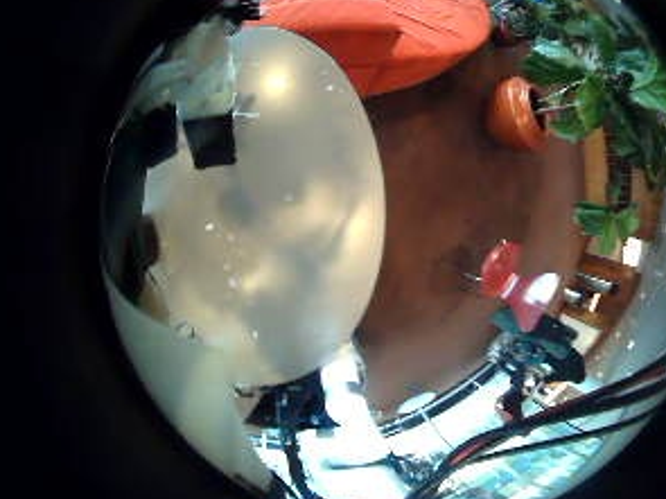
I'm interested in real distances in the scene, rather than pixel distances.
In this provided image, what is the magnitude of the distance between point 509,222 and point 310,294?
200.6cm

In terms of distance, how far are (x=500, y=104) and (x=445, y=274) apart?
147.4 centimetres

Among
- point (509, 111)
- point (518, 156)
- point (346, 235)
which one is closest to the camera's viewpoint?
point (346, 235)

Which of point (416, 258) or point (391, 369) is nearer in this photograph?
point (416, 258)

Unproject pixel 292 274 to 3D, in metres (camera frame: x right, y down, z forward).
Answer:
(-0.077, 0.046, 0.336)

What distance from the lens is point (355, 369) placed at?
0.43 meters

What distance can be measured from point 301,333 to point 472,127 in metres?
1.70

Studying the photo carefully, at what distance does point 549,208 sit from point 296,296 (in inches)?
131.81

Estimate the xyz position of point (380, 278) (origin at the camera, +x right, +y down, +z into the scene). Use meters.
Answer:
(0.322, 0.214, 1.178)

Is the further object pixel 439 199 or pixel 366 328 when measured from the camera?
pixel 366 328

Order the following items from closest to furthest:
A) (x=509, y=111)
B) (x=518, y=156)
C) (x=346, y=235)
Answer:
(x=346, y=235) → (x=509, y=111) → (x=518, y=156)

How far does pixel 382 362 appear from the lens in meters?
1.46

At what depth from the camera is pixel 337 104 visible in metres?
0.24

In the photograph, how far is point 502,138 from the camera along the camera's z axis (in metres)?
0.67

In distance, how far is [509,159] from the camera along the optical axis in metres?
0.88

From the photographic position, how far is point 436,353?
152.1cm

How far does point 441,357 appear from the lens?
5.124 feet

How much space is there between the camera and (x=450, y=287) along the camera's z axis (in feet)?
4.12

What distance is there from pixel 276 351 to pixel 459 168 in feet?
4.85

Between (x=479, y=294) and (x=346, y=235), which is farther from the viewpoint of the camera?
(x=479, y=294)

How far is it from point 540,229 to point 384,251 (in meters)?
2.50

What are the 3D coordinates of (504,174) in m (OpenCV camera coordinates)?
(1.585, -0.702, 0.936)

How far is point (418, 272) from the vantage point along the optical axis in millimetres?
1183
